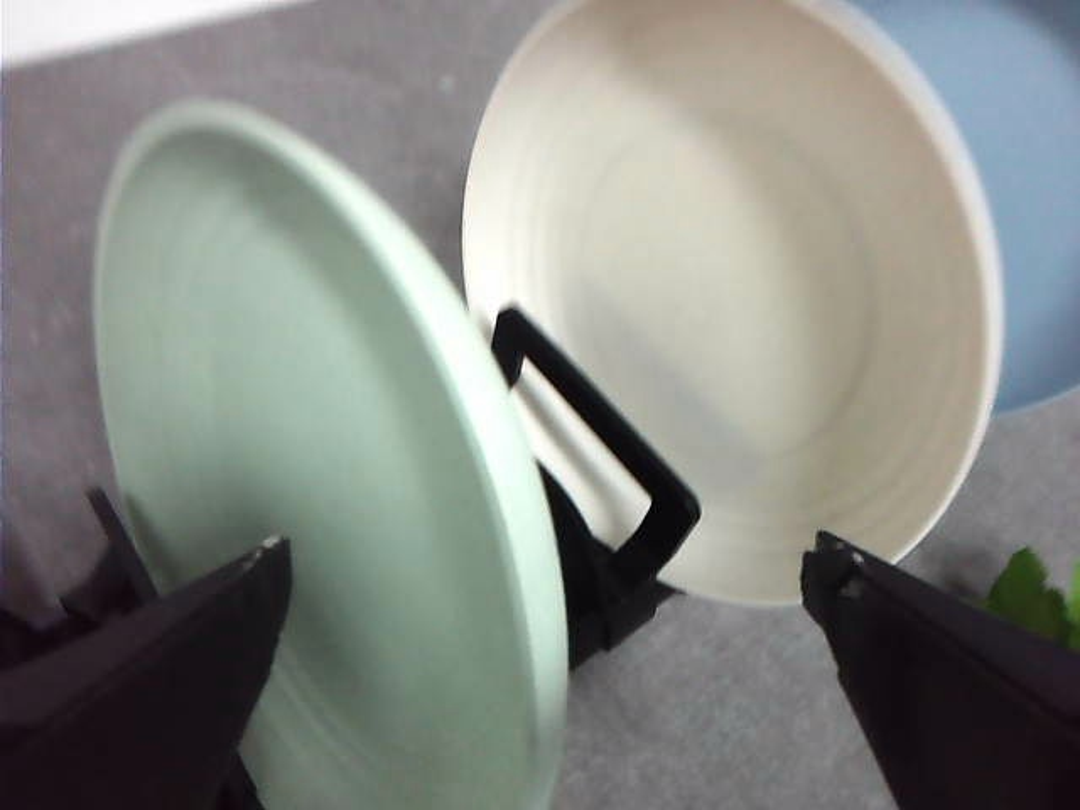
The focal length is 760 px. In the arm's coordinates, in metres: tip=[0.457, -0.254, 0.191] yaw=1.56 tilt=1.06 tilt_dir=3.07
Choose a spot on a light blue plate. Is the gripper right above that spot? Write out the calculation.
Light blue plate: pixel (999, 59)
Spot straight below the gripper: (545, 594)
Error right in the image ≈ 0.192 m
Error up in the image ≈ 0.253 m
Image right, in the arm's axes = (cos(yaw), sin(yaw)) = (cos(1.56), sin(1.56)) = (0.011, 1.000)
Image up, in the arm's axes = (-sin(yaw), cos(yaw)) = (-1.000, 0.011)
Move = error right · image right + error up · image up = 0.192 · (0.011, 1.000) + 0.253 · (-1.000, 0.011) = (-0.251, 0.195) m
Target = tip + move = (0.457, -0.254) + (-0.251, 0.195) = (0.206, -0.059) m
Distance to move = √((-0.251)² + 0.195²) = 0.318 m
Lined up (within 0.02 m)? 0.318 ≥ 0.02, so no
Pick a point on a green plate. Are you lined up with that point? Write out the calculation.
Green plate: pixel (301, 383)
Spot straight below the gripper: (545, 594)
Error right in the image ≈ -0.062 m
Error up in the image ≈ 0.072 m
Image right, in the arm's axes = (cos(yaw), sin(yaw)) = (cos(1.56), sin(1.56)) = (0.011, 1.000)
Image up, in the arm's axes = (-sin(yaw), cos(yaw)) = (-1.000, 0.011)
Move = error right · image right + error up · image up = -0.062 · (0.011, 1.000) + 0.072 · (-1.000, 0.011) = (-0.073, -0.061) m
Target = tip + move = (0.457, -0.254) + (-0.073, -0.061) = (0.384, -0.315) m
Distance to move = √((-0.073)² + (-0.061)²) = 0.095 m
Lined up (within 0.02 m)? 0.095 ≥ 0.02, so no
